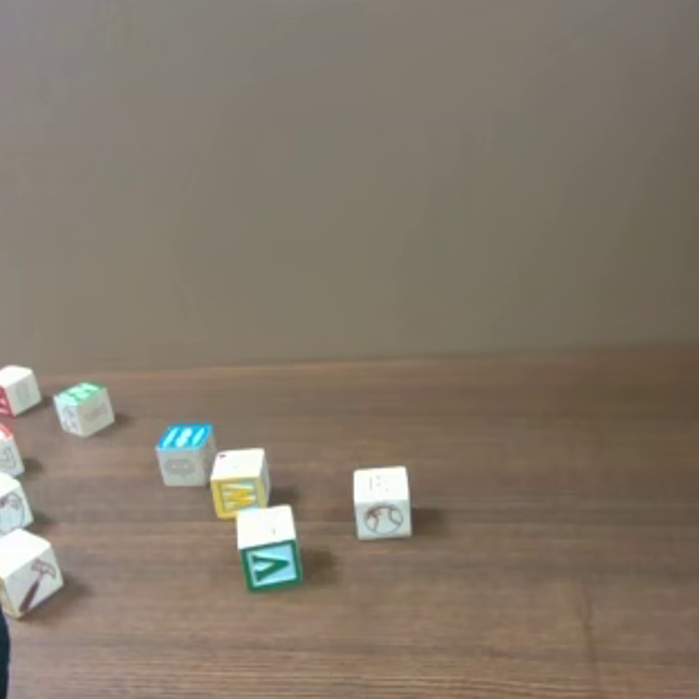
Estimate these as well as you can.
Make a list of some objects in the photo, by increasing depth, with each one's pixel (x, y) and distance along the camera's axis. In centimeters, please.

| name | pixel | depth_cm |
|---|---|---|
| white letter cube | [267, 541] | 36.7 |
| white letter cube | [381, 496] | 39.9 |
| white letter cube | [238, 478] | 42.6 |
| white letter cube | [187, 453] | 46.3 |
| white letter cube | [84, 408] | 54.6 |

